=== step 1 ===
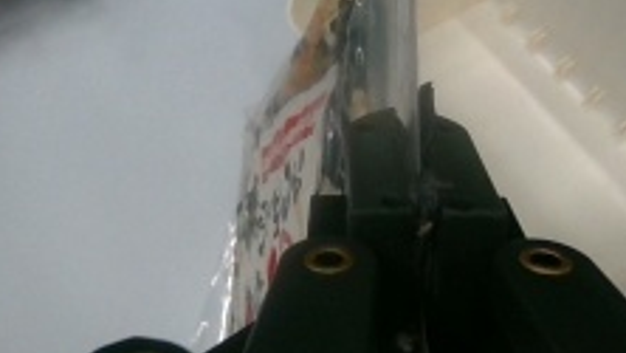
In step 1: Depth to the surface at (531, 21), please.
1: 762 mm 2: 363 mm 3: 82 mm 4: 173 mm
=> 2
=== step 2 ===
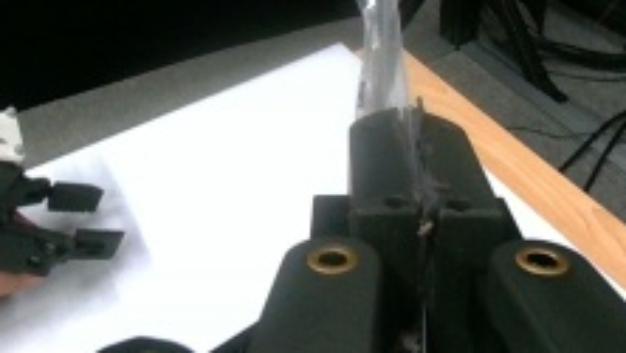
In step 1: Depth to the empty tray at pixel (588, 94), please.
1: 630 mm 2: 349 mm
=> 2
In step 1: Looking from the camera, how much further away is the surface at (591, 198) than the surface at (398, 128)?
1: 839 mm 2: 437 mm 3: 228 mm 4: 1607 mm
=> 3
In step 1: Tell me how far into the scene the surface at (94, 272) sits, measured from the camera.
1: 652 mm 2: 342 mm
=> 2
